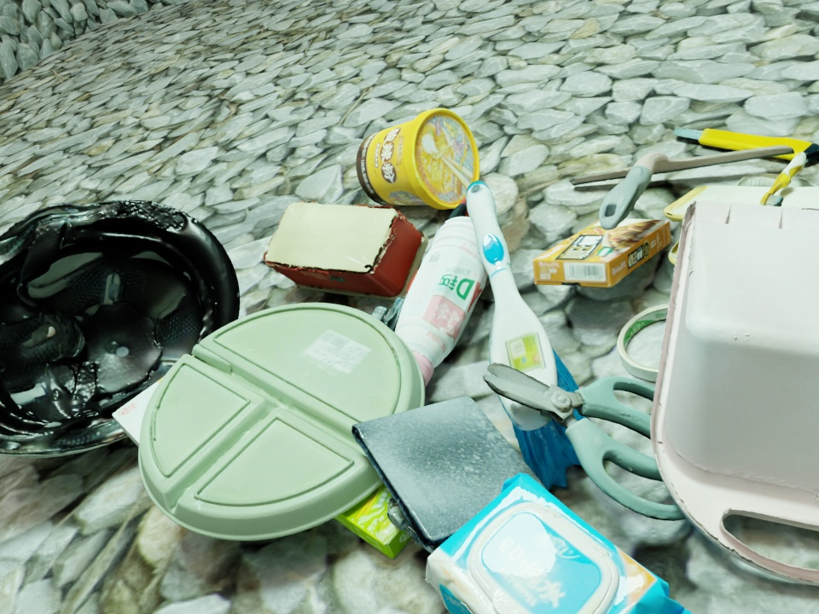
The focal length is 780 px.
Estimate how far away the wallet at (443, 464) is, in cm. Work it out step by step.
Opposite edges: (355, 424), (441, 544)
Physical size across the line of sight ≈ 10.4 cm
Size in the image = sqrt((441 - 355)^2 + (544 - 424)^2) = 148 px
Distance from the camera = focal length * physical size / size in the image = 780 * 10.4 / 148 = 54.8 cm
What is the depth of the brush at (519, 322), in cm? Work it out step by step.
Opposite edges: (469, 185), (580, 464)
Physical size across the line of sight ≈ 25.5 cm
Size in the image = sqrt((580 - 469)^2 + (464 - 185)^2) = 300 px
Distance from the camera = focal length * physical size / size in the image = 780 * 25.5 / 300 = 66.3 cm
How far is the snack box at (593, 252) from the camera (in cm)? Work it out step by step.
Opposite edges: (533, 261), (671, 242)
Physical size across the line of sight ≈ 13.0 cm
Size in the image = sqrt((671 - 533)^2 + (261 - 242)^2) = 139 px
Distance from the camera = focal length * physical size / size in the image = 780 * 13.0 / 139 = 72.9 cm
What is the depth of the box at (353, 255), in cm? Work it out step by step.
Opposite edges: (270, 240), (419, 255)
Physical size across the line of sight ≈ 16.3 cm
Size in the image = sqrt((419 - 270)^2 + (255 - 240)^2) = 150 px
Distance from the camera = focal length * physical size / size in the image = 780 * 16.3 / 150 = 84.8 cm
